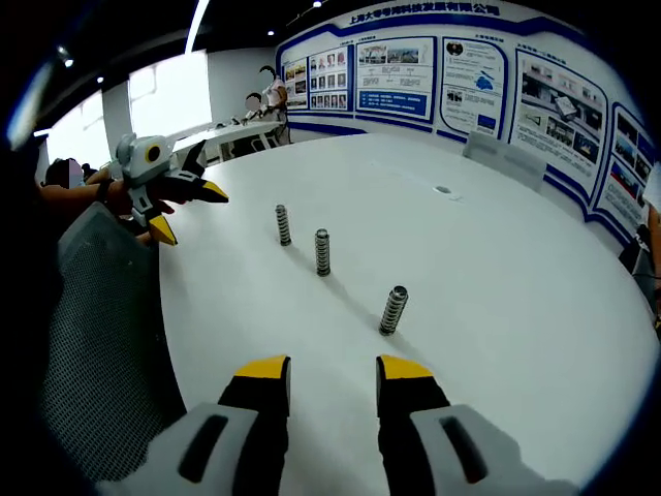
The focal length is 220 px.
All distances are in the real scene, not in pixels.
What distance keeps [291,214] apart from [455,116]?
2161 millimetres

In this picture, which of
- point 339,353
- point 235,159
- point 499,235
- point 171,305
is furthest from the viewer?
point 235,159

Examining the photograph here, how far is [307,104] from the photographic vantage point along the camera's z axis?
3113mm

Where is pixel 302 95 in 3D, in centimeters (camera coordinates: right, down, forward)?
(-56.9, -283.6, 307.8)

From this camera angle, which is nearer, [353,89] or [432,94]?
[432,94]

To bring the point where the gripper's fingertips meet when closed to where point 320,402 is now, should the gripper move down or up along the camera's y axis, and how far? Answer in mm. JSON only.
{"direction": "down", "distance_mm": 56}

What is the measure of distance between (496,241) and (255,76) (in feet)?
16.014

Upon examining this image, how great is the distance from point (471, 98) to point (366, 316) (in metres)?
2.249

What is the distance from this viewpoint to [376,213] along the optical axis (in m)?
0.370

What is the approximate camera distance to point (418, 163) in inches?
24.96

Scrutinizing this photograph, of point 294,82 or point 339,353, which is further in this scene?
point 294,82

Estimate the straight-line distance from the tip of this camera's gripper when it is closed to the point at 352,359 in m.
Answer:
0.062

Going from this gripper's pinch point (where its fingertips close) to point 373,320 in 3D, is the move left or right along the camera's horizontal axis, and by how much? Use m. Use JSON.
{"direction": "right", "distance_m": 0.035}

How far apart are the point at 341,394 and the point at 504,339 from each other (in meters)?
0.186

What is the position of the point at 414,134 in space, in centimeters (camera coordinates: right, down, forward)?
(89.6, -135.0, 205.0)

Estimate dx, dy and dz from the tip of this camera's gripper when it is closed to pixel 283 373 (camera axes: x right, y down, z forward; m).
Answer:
(-0.027, -0.010, -0.040)

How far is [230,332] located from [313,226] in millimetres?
202

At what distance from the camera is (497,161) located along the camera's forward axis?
72.2 cm

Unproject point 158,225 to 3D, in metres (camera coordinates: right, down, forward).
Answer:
(-0.208, -0.036, 0.195)

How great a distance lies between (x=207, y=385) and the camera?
14.8cm

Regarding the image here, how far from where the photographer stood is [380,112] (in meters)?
2.206

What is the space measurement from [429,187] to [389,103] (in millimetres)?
2287

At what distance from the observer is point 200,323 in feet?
0.653

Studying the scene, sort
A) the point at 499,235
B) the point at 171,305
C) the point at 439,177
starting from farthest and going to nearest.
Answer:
the point at 439,177
the point at 499,235
the point at 171,305

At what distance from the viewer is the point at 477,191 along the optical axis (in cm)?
48.9

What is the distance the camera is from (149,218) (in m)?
0.195

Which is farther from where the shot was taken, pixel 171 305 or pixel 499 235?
pixel 499 235
